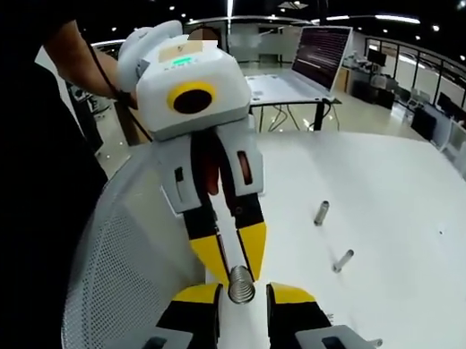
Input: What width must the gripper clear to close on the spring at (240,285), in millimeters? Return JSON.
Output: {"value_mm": 18}
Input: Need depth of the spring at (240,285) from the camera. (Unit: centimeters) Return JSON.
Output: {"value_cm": 12}
